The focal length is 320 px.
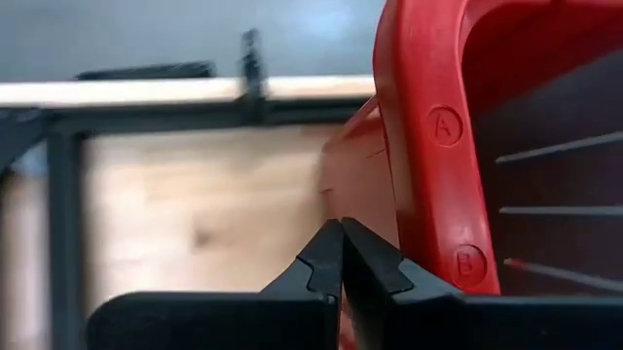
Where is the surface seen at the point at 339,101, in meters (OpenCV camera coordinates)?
(0.022, -0.065, 0.269)

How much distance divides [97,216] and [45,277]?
5.2 centimetres

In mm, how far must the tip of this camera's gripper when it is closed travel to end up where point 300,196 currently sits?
159

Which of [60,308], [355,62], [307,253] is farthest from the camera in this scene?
[355,62]

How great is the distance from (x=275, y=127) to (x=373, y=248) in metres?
0.205

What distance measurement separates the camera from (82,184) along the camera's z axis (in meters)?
0.233

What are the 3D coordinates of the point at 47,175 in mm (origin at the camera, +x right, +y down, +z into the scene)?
(-192, -2, 224)

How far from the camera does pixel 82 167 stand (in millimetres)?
235

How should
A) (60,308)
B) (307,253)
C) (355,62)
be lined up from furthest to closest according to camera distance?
1. (355,62)
2. (60,308)
3. (307,253)

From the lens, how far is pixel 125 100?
0.234 metres

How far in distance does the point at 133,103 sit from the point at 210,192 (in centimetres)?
8.7

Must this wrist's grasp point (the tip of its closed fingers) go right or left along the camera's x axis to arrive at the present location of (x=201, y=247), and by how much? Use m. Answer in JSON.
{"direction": "left", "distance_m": 0.098}

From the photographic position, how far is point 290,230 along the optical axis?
0.263 metres

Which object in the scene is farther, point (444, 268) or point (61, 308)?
point (61, 308)

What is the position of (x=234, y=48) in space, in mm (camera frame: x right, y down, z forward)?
(-70, -114, 275)

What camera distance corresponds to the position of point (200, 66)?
0.261 m

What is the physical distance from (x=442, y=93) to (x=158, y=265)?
0.777ft

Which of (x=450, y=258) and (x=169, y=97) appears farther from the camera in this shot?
(x=169, y=97)

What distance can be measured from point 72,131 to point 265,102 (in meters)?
0.144

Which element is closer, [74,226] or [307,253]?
[307,253]

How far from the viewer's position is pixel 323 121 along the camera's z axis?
0.271m

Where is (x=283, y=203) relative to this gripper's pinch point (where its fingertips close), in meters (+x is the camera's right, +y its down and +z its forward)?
(-0.035, 0.003, 0.154)

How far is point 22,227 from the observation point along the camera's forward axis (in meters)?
0.221

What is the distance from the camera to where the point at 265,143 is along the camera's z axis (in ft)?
0.871

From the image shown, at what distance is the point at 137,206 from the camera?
0.792ft

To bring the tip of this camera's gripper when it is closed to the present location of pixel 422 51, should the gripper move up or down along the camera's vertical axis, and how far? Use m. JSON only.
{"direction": "up", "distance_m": 0.054}

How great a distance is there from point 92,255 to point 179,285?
0.217 feet
